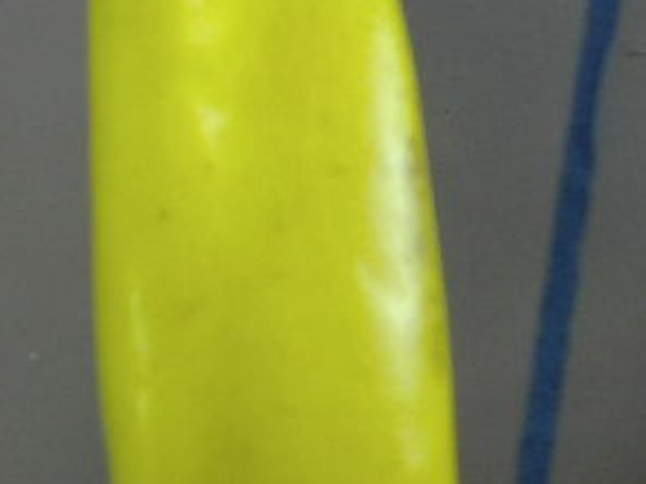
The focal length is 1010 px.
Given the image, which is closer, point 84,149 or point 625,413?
point 625,413

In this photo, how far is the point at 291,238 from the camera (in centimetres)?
12.8

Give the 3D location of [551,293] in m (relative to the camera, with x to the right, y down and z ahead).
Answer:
(0.072, 0.016, 0.340)

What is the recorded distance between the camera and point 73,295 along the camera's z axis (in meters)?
0.381

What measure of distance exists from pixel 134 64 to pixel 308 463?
56 mm

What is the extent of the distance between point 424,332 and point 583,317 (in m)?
0.214

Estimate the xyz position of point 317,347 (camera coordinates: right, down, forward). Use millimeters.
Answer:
(-1, 13, 128)

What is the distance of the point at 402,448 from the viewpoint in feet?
0.433

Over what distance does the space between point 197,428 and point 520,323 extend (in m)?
0.227

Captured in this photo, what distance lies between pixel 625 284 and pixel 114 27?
9.38 inches

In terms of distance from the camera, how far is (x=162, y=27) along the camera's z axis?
13.1 centimetres

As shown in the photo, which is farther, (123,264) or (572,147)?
(572,147)

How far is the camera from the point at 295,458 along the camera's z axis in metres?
0.128

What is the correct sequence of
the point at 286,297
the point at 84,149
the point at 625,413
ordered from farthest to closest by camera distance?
the point at 84,149, the point at 625,413, the point at 286,297

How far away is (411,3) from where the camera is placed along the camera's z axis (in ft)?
1.177

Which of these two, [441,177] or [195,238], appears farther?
[441,177]

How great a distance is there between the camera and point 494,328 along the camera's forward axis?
0.344m

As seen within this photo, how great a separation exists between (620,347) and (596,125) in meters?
0.071

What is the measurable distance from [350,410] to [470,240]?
22.4cm

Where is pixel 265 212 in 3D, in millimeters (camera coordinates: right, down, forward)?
(-7, -4, 128)

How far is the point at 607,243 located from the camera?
337mm

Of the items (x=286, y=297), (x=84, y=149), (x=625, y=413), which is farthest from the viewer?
(x=84, y=149)

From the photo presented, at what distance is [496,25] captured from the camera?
1.151 ft
